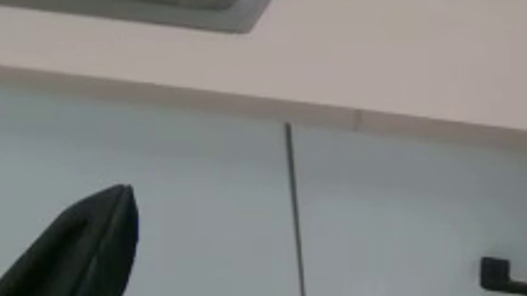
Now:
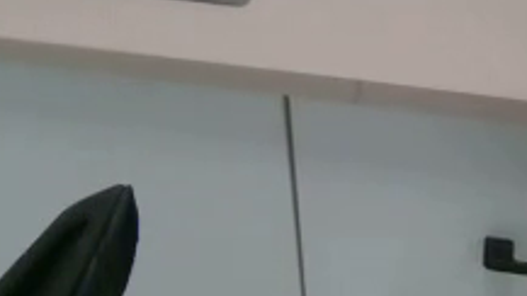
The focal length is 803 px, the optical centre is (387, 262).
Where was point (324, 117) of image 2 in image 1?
[325, 143]
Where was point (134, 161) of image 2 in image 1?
[137, 176]
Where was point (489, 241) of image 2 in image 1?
[485, 261]
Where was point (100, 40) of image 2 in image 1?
[107, 69]
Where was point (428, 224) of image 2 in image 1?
[426, 245]
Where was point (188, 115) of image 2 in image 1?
[192, 140]
